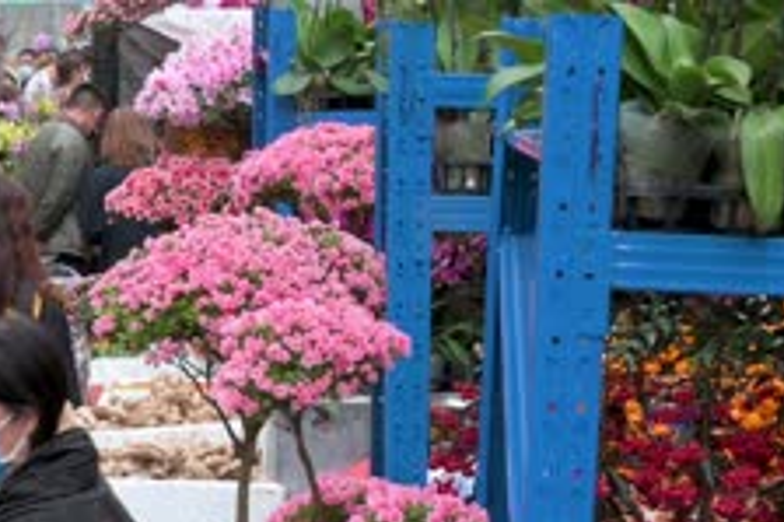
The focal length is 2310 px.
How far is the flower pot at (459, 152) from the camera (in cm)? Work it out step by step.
Endpoints: (463, 110), (463, 194)
Actual size ≈ 23.7 cm
Size in pixels = 194 − 110 = 84 px
Depth = focal length × actual size / size in pixels = 2310 × 23.7 / 84 = 651.8 cm
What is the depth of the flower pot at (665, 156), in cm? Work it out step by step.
Endpoints: (663, 114), (663, 227)
Actual size ≈ 17.8 cm
Size in pixels = 227 − 114 = 113 px
Depth = focal length × actual size / size in pixels = 2310 × 17.8 / 113 = 363.9 cm
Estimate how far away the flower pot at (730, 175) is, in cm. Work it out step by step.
Endpoints: (718, 134), (741, 232)
Actual size ≈ 16.0 cm
Size in pixels = √((741 − 718)² + (232 − 134)²) = 101 px
Depth = focal length × actual size / size in pixels = 2310 × 16.0 / 101 = 365.9 cm
